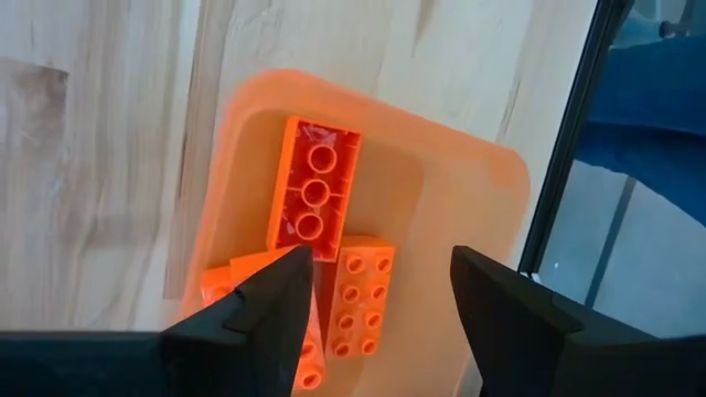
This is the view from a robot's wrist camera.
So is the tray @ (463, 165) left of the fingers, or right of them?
right
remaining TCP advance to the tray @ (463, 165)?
~125mm
